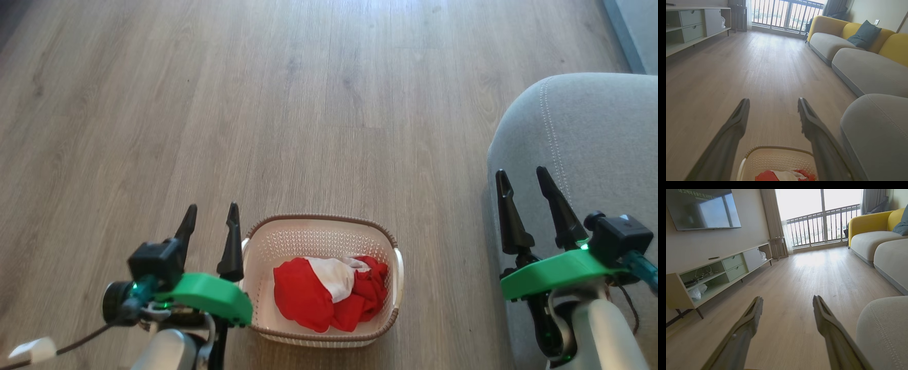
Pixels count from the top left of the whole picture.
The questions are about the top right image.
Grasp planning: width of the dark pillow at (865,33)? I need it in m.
0.35 m

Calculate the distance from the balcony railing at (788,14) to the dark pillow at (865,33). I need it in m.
2.20 m

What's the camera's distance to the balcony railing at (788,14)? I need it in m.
3.28 m

